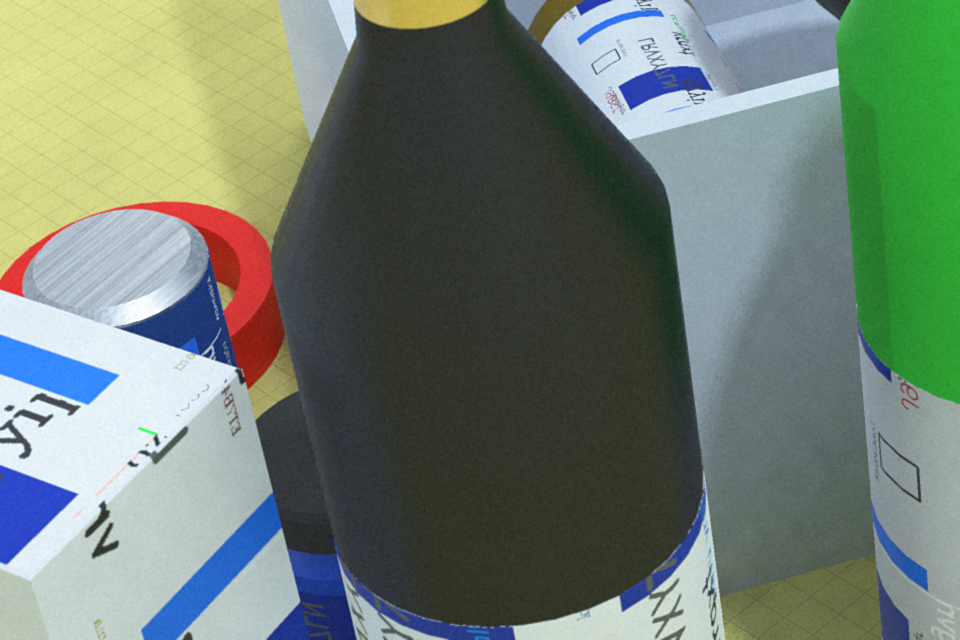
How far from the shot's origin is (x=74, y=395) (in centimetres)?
63.9

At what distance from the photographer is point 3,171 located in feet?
3.61

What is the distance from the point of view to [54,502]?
61.2 cm

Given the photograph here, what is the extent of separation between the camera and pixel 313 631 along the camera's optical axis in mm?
791

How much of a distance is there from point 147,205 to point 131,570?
41.6cm

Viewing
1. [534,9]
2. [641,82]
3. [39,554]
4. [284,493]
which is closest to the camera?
[39,554]

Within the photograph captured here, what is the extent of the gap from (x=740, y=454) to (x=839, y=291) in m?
0.06

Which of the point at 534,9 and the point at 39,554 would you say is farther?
the point at 534,9

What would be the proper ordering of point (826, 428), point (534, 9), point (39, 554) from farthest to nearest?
point (534, 9)
point (826, 428)
point (39, 554)

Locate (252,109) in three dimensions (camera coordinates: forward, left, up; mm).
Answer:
(1109, 86, 80)

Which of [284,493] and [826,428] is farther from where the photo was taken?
[826,428]

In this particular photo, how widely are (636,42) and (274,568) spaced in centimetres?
36.2

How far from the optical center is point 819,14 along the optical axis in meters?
1.10

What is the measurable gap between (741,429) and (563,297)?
0.782ft

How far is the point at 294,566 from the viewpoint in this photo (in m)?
0.78

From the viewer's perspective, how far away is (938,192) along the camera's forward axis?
0.65 m

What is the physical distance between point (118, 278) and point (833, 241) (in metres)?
0.20

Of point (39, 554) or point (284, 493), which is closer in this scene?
point (39, 554)

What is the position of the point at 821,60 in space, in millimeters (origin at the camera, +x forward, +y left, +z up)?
(1075, -126, 96)

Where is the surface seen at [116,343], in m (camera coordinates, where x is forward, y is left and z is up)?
(0.652, 0.081, -0.005)

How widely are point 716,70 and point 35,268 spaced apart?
26.8 cm

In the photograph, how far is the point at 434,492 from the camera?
0.63 meters

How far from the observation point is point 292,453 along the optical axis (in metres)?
0.79
